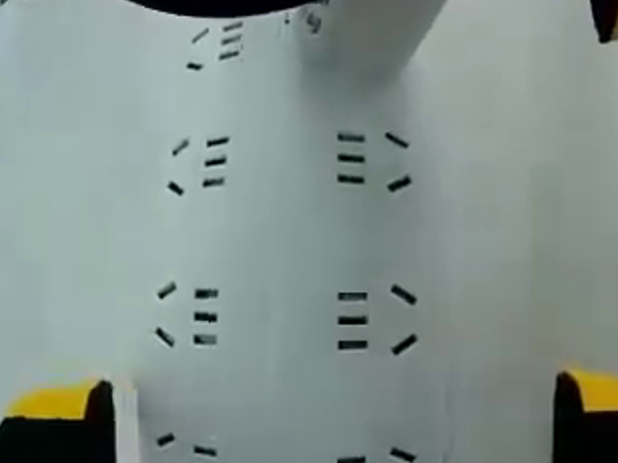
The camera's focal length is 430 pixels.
**From this vantage point, how far off is the white block @ (376, 15)?
Options: 1.7 inches | 3.7 inches | 0.8 inches**
3.7 inches

**I need to know if the point at (530, 257) is closer than 9 inches to the camera.
Options: Yes | No**
Yes

**Work out how far the white power strip @ (273, 227) is from the camera's viewpoint.
Options: 9.3 inches | 2.3 inches | 4.6 inches | 1.2 inches**
4.6 inches

**What is the distance between the camera and the point at (299, 99)?
Options: 10.1 inches | 5.0 inches**
5.0 inches

**Estimate the real-world distance between the white power strip @ (273, 227) and the white block @ (376, 15).
Options: 2.5 inches | 1.4 inches**
2.5 inches

